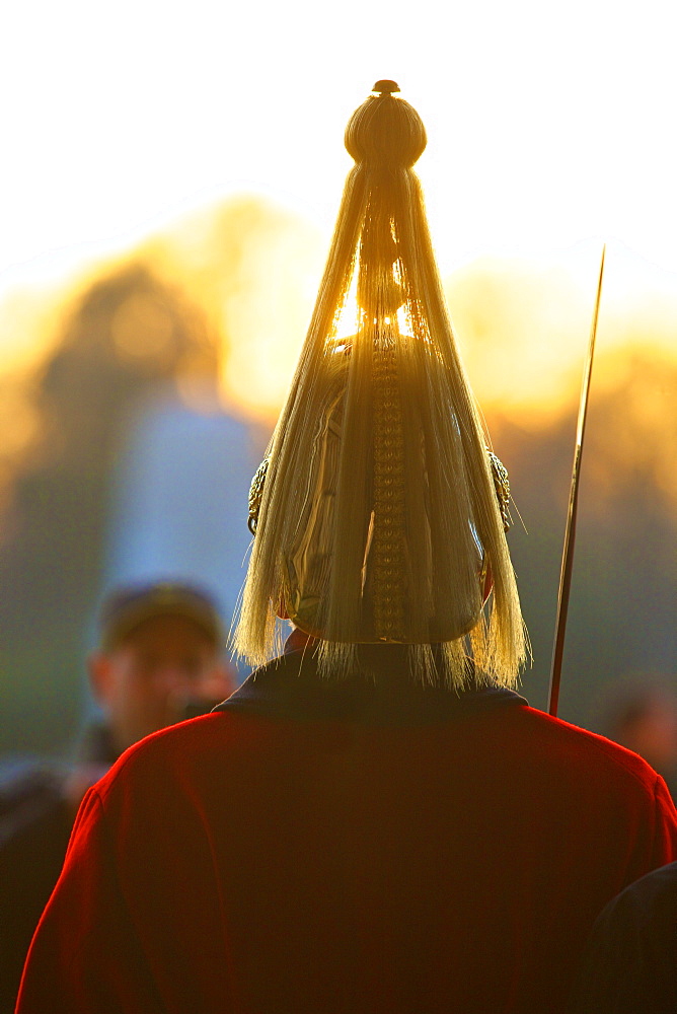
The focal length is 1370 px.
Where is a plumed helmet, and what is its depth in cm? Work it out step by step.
Position in the image: (382, 450)
Edge pixels: (374, 89), (419, 677)
Span in the image = √((419 − 374)² + (677 − 89)²) = 590 px
Physical span ≈ 46.0 cm
Depth = focal length × physical span ÷ span in the image = 1370 × 46.0 ÷ 590 = 106.8 cm
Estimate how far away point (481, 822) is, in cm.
100.0
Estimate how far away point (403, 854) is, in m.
0.994
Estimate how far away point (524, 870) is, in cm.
100.1
